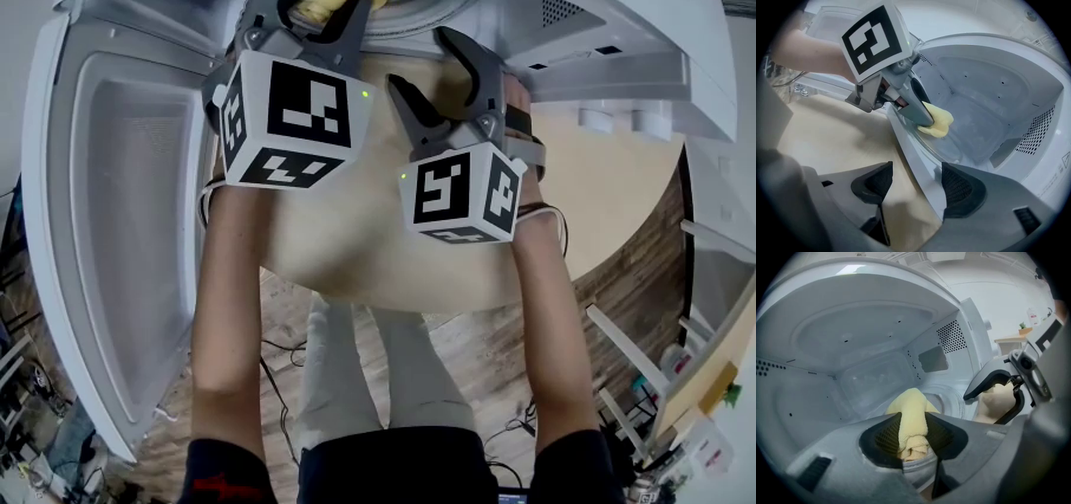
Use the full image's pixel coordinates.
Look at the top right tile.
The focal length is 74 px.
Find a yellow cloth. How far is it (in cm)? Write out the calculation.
Pixel: (938, 122)
Endpoints: (929, 134), (940, 107)
Apparent span = √((940 - 929)² + (134 - 107)²) = 29 px
Real span ≈ 6.0 cm
Distance from the camera = focal length × real span / apparent span = 74 × 6.0 / 29 = 15.3 cm
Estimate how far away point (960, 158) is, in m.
0.17
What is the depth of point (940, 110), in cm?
14.8
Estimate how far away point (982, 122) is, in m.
0.23
